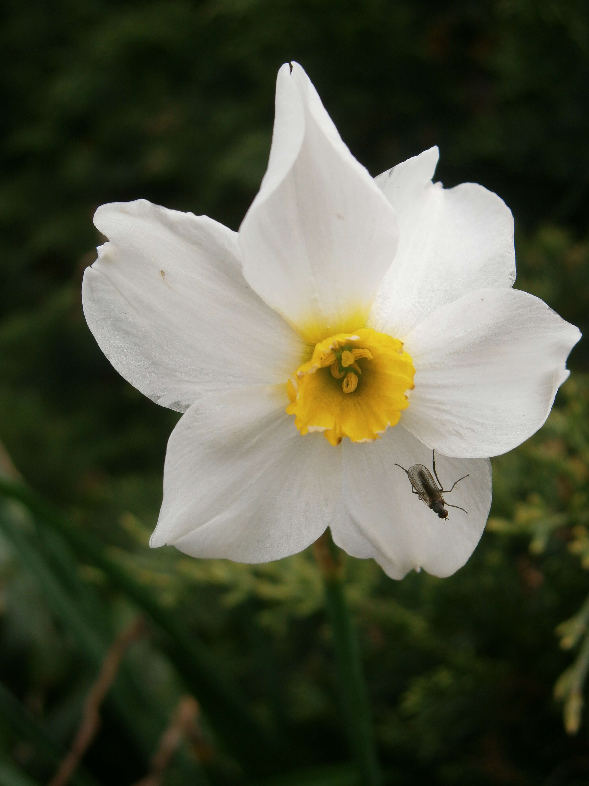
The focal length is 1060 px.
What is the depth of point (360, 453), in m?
0.132
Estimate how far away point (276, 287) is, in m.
0.126
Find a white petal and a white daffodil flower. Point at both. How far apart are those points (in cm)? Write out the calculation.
White petal: pixel (315, 222), depth ≈ 12.4 cm
White daffodil flower: pixel (326, 350), depth ≈ 13.2 cm
Difference in the image plane ≈ 1.5 cm
Depth difference = 13.2 − 12.4 = 0.8 cm
Distance = √(difference in the image plane² + depth difference²) = √(1.5² + 0.8²) = 1.7 cm
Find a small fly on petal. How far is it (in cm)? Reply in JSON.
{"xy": [430, 487], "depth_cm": 12.4}
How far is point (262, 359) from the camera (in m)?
0.131
